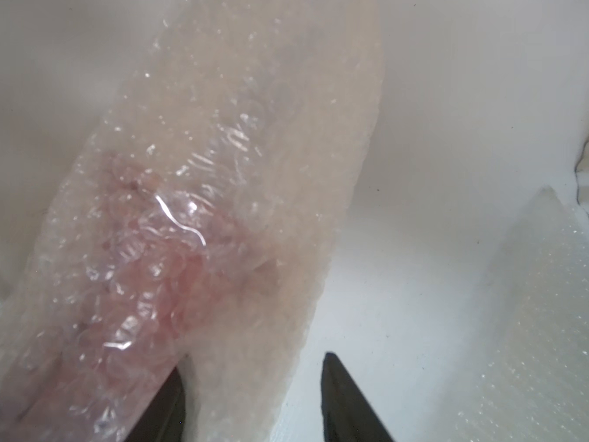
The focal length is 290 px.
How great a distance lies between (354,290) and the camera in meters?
0.217

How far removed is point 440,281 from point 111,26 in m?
0.273

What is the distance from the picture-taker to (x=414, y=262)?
23.3 cm

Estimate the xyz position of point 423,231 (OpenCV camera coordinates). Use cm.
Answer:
(9.2, 0.7, 23.4)

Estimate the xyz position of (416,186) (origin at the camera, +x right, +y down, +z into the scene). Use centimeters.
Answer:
(8.6, -2.4, 22.9)

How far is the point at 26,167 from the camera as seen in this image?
0.141m

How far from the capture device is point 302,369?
0.686 ft

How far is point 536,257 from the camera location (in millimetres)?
275

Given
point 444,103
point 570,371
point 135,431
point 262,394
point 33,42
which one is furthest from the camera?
point 570,371

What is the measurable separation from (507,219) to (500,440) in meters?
0.166

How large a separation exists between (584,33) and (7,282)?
46.4 centimetres

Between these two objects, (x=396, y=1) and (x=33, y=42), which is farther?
(x=396, y=1)

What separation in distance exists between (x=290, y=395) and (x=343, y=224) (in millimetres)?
115

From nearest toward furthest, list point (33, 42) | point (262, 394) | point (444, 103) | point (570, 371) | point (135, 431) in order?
point (135, 431) → point (33, 42) → point (262, 394) → point (444, 103) → point (570, 371)

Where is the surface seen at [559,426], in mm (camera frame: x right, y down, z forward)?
(219, 162, 293)

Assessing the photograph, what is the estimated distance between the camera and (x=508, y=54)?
255mm

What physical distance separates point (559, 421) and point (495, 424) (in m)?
0.068

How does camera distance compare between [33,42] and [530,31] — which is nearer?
[33,42]

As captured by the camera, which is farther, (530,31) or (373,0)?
(530,31)

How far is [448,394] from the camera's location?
250mm

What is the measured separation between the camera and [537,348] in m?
0.280

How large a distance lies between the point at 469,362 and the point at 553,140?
0.184 m

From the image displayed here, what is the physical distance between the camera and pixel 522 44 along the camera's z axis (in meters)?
0.259
